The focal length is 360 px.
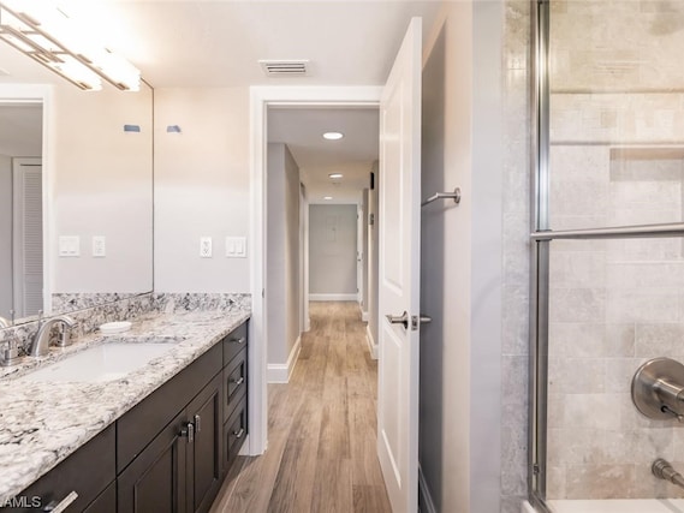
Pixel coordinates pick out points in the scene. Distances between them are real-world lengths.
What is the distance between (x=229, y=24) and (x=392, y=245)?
3.99 ft

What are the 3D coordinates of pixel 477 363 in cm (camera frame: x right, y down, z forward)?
(42, 33, 110)

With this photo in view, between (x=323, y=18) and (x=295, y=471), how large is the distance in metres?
2.25

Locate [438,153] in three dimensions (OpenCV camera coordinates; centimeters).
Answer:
(42, -45, 154)

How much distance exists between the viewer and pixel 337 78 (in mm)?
2006

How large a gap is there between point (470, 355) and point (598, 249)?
0.55 m

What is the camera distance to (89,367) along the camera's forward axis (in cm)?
142

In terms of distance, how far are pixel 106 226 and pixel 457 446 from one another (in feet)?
6.26

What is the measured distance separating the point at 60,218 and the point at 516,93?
1.83 metres

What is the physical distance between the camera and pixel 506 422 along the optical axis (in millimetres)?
1103

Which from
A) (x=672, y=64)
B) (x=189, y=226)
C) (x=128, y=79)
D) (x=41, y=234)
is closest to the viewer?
(x=672, y=64)

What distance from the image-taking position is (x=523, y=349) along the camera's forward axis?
111 centimetres

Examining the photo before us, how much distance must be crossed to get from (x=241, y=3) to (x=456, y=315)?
1476 mm

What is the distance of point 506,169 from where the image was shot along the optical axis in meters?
1.10

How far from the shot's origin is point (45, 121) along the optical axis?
1.45 m

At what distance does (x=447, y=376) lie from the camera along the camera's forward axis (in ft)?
4.47

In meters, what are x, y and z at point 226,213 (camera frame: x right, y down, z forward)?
(-0.69, -0.26, 2.15)

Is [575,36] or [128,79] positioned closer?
[575,36]

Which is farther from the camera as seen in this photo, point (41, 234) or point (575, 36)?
point (41, 234)

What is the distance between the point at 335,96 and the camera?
2090 mm

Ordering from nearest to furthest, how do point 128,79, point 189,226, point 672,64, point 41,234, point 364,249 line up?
1. point 672,64
2. point 41,234
3. point 128,79
4. point 189,226
5. point 364,249

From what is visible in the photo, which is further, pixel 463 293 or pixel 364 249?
pixel 364 249

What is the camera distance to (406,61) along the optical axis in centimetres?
140
